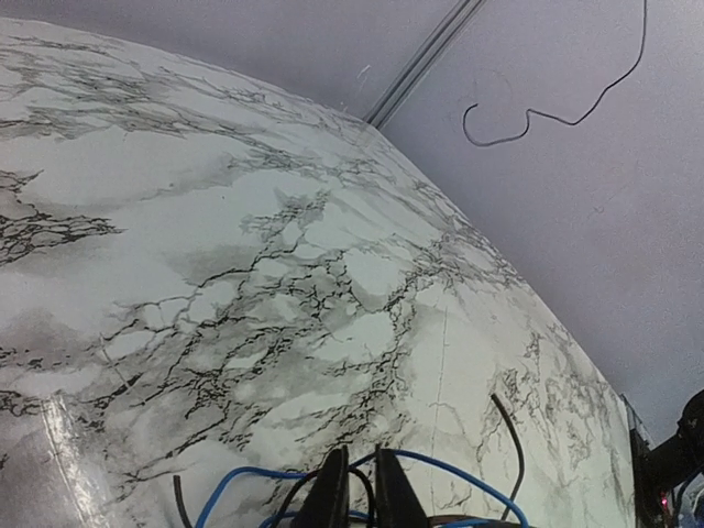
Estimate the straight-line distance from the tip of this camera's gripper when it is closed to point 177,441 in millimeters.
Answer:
60

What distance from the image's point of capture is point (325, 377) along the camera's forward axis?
16.3cm

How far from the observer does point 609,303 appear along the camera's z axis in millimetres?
528

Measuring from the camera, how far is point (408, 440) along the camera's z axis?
0.165 meters

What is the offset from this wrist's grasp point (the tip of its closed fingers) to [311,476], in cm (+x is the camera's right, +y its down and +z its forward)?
(-1.8, 2.3, 2.9)

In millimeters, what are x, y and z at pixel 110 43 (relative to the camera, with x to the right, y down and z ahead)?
(-257, -236, 275)

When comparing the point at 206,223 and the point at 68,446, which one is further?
the point at 206,223

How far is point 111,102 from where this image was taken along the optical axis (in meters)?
0.208

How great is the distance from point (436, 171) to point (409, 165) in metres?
0.089

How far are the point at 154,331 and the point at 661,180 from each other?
68.8 cm

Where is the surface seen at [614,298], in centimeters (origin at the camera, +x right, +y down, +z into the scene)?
(43.0, 4.5, 52.4)

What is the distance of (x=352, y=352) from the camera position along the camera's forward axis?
0.618 ft

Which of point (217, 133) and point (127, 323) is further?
point (217, 133)

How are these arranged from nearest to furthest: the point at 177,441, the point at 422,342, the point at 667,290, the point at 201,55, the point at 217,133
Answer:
the point at 177,441 < the point at 422,342 < the point at 217,133 < the point at 201,55 < the point at 667,290

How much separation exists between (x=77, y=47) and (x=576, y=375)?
0.650 m

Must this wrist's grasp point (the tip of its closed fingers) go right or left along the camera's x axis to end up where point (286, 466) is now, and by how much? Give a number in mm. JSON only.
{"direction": "left", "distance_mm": 27}

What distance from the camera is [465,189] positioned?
0.663 metres

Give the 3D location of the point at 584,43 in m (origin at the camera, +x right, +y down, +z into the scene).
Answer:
(0.409, -0.413, 0.500)

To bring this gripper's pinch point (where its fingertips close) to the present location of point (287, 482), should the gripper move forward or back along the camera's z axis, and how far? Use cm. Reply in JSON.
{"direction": "forward", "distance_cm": 2.2}

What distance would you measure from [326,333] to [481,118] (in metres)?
0.601

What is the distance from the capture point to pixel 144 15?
1.042 feet

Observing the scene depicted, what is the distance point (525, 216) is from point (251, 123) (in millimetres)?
484

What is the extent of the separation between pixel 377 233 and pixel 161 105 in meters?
0.213

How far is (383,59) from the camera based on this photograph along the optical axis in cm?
62.3

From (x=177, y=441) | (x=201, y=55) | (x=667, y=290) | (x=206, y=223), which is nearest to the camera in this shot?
(x=177, y=441)

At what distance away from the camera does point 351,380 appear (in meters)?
0.173

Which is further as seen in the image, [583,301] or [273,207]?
[583,301]
